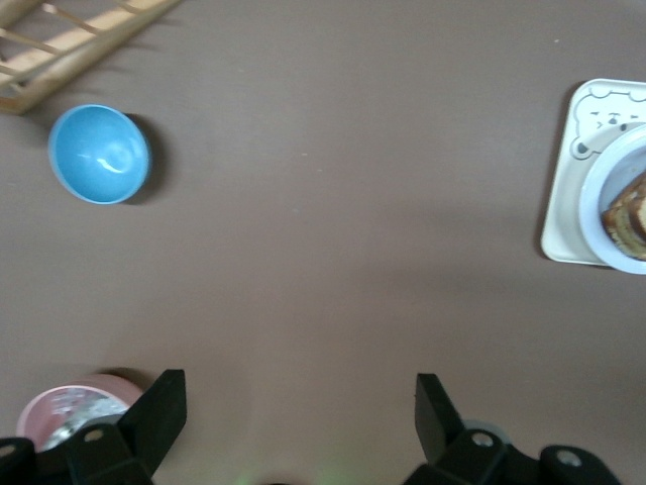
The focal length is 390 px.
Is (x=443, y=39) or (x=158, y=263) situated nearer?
(x=443, y=39)

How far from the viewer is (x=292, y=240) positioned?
61.3 cm

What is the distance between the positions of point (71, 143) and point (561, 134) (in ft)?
2.337

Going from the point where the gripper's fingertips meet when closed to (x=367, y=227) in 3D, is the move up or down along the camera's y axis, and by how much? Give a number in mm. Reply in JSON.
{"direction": "up", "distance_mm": 92}

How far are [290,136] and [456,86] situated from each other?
0.828 feet

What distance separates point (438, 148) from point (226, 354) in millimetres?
473

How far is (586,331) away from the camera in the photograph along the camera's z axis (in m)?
0.636

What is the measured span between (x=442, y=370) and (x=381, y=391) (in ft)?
0.359

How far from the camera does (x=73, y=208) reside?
61.0 cm

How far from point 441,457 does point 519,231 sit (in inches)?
22.83

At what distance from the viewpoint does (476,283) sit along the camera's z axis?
622mm

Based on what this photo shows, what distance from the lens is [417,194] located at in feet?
1.952

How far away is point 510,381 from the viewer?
0.655 meters

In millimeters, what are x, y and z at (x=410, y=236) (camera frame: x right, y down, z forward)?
(131, -16, 609)

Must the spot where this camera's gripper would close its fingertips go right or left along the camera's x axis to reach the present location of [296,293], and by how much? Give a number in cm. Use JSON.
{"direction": "left", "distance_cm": 3.8}

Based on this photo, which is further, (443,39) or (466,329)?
(466,329)

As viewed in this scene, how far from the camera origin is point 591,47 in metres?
0.548

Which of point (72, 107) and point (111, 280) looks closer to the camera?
point (72, 107)

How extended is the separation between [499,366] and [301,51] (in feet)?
1.923

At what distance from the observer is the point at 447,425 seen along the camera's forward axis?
0.375 feet

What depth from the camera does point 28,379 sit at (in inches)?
26.43

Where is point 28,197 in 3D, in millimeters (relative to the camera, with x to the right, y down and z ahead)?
(-466, -77, 607)

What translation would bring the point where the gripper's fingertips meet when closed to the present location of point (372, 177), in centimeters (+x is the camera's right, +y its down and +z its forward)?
(8.1, -16.7, 42.6)

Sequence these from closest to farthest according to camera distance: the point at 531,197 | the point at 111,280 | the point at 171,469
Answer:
the point at 531,197
the point at 111,280
the point at 171,469

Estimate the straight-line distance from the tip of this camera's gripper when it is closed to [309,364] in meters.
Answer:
0.509

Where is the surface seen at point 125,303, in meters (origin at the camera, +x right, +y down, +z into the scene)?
(-0.330, 0.093, 0.640)

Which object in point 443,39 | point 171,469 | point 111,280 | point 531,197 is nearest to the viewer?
point 443,39
